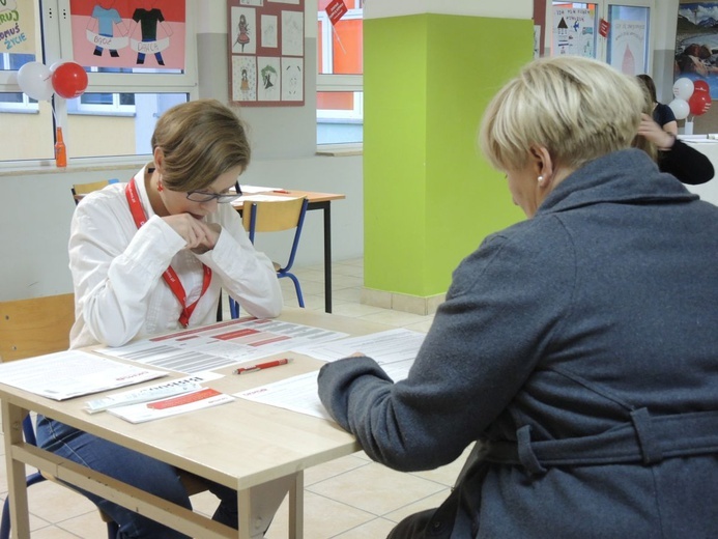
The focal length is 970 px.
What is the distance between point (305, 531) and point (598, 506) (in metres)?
1.70

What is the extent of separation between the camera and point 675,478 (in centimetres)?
124

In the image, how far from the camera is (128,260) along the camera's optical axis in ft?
6.86

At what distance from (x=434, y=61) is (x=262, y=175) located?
1777mm

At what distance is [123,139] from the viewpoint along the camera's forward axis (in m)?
6.37

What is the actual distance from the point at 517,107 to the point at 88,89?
503 centimetres

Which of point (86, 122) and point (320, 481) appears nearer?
point (320, 481)

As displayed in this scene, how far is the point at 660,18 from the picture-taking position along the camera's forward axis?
1016 cm

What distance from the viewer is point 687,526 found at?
1242 mm

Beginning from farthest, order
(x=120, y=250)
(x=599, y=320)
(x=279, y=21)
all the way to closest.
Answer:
1. (x=279, y=21)
2. (x=120, y=250)
3. (x=599, y=320)

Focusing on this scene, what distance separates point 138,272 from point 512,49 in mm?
4238

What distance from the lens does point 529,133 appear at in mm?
1340

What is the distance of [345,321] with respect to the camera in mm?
2281

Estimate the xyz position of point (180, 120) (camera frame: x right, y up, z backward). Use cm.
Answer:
(-39, 33, -212)

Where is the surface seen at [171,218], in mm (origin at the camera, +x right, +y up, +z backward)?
(-422, 115, -2176)

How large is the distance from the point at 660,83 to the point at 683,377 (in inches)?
378

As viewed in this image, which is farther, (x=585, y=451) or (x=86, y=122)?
(x=86, y=122)

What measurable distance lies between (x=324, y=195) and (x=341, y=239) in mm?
2211

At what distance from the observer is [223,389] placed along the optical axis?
1720mm

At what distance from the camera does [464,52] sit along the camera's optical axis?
5586 millimetres

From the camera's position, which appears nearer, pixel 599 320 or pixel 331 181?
pixel 599 320

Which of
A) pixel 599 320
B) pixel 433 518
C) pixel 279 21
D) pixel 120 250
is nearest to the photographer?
pixel 599 320

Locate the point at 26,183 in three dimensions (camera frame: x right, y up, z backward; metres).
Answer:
(-1.89, 0.49, -5.49)
